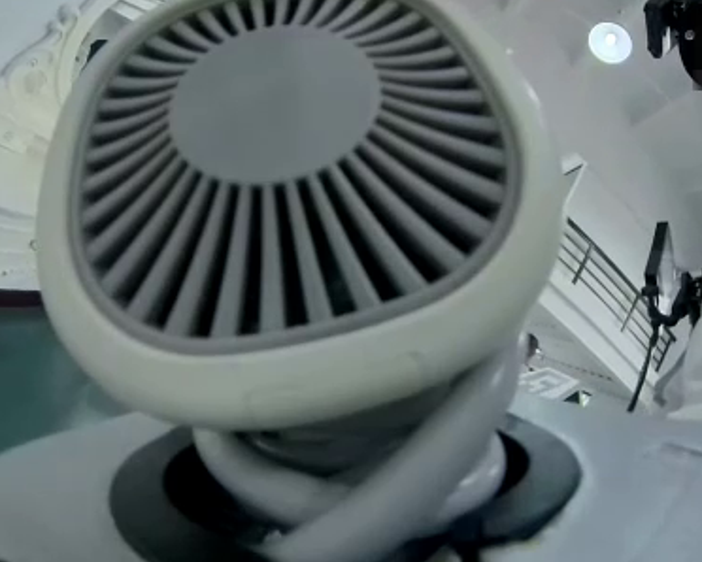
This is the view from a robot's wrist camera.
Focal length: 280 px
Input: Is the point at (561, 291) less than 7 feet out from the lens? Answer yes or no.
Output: No
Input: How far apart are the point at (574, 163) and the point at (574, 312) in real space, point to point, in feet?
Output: 8.2
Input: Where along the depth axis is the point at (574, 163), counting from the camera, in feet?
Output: 12.7
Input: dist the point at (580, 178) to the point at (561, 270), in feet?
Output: 5.5
